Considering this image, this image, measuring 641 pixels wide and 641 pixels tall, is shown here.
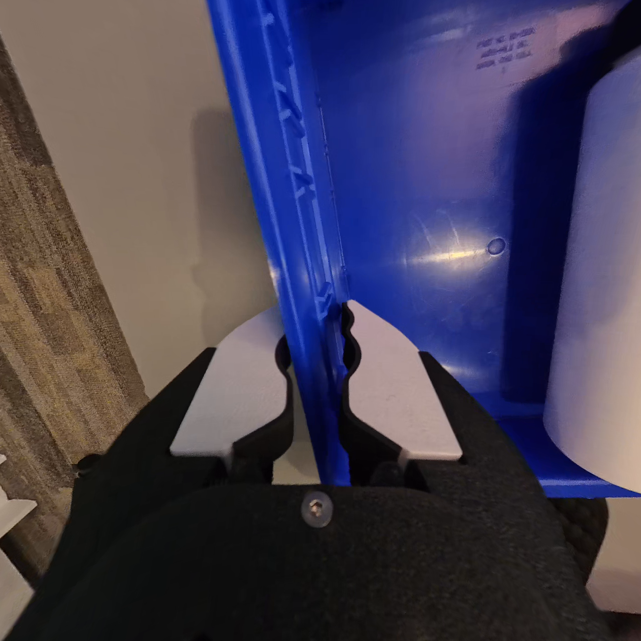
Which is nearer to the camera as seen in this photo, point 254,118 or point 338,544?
point 338,544

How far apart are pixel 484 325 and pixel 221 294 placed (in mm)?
182

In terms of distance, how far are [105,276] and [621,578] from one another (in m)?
0.519

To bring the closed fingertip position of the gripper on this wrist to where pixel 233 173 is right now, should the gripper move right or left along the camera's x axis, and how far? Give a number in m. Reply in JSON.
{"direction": "left", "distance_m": 0.052}

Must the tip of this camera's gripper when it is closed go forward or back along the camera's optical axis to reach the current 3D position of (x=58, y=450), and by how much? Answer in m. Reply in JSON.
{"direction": "forward", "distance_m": 1.267}

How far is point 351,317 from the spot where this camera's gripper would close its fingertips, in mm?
33

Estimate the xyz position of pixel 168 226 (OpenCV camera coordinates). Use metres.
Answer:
(-0.102, -0.063, 0.181)

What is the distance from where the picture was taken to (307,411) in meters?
0.106

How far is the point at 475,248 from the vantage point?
162mm

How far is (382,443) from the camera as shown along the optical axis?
0.066 metres

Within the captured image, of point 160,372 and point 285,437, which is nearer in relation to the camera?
point 285,437

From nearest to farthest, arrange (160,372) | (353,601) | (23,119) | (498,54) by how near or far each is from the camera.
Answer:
(353,601)
(498,54)
(160,372)
(23,119)

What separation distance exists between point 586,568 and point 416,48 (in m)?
0.392

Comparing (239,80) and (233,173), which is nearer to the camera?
(239,80)

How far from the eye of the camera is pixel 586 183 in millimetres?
118

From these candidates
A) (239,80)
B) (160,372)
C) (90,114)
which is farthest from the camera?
(160,372)

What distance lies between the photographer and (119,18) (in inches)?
5.65

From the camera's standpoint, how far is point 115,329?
43.19 inches

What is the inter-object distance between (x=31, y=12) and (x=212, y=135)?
0.364ft

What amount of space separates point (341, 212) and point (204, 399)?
0.132 metres

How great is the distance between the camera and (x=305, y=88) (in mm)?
121

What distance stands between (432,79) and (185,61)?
0.133 meters

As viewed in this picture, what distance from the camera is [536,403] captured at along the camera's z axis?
0.191 m

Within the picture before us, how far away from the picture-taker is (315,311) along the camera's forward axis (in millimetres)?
109

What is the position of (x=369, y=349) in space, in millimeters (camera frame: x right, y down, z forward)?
(17, 10, 95)

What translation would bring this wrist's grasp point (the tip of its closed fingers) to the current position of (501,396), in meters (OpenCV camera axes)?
(0.131, 0.062, 0.048)

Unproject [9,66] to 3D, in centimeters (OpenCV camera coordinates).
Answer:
(-93.4, -76.2, 80.9)
